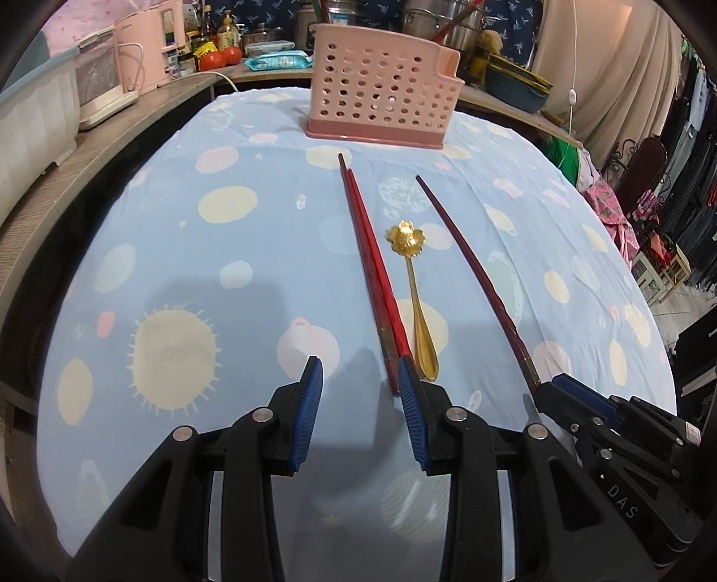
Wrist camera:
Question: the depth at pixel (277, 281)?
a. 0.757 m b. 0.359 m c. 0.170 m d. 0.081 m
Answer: c

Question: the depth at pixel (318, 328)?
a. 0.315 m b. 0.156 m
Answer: b

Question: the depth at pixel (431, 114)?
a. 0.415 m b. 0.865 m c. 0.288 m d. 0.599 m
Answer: c

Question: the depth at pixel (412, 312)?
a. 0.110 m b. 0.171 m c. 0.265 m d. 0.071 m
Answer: b

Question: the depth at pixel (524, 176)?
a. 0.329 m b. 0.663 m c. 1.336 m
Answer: a

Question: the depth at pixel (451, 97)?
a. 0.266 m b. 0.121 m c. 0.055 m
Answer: a

